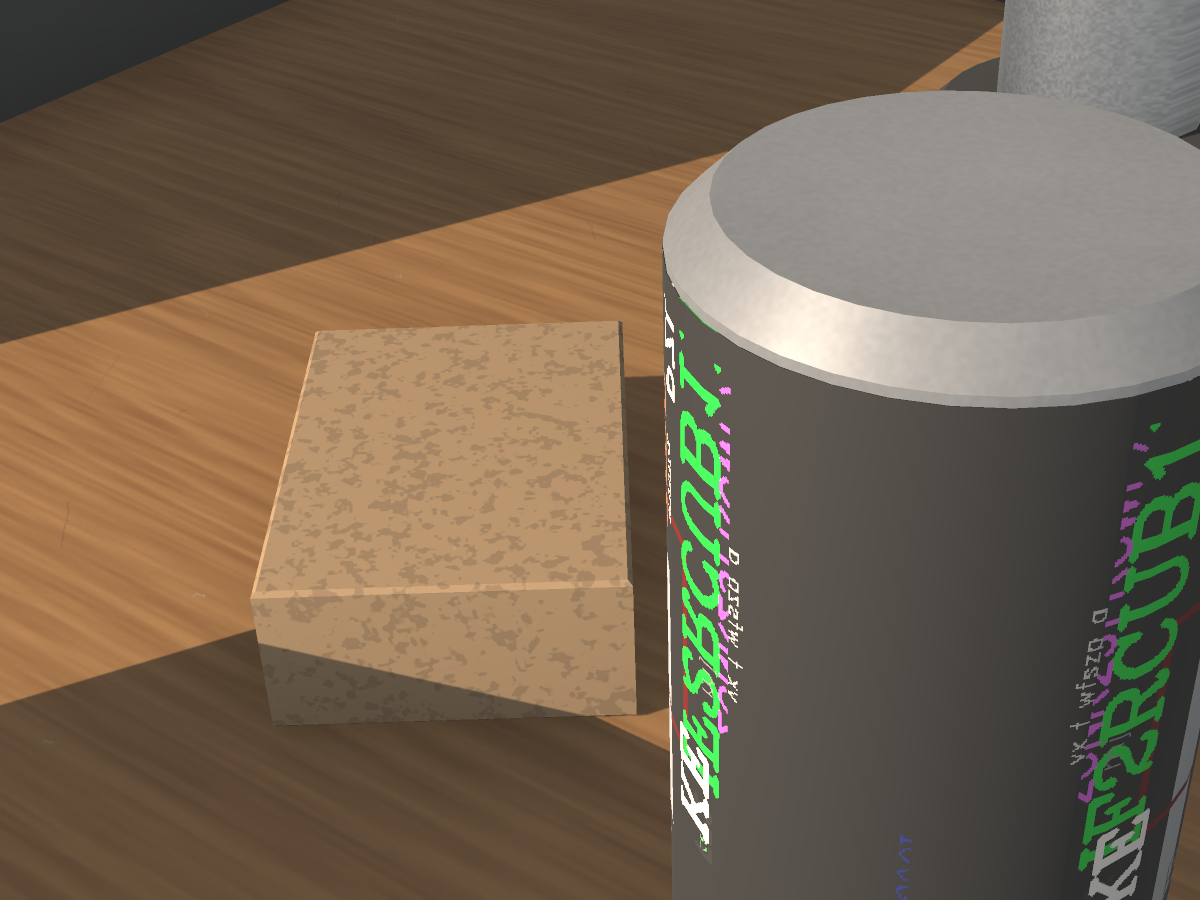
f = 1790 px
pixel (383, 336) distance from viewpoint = 34.8 cm.
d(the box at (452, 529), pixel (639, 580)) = 4.7 cm.
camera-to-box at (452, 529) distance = 29.5 cm.
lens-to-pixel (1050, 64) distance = 39.1 cm.
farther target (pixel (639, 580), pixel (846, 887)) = Pixel (639, 580).
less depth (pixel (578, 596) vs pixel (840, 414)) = Pixel (840, 414).
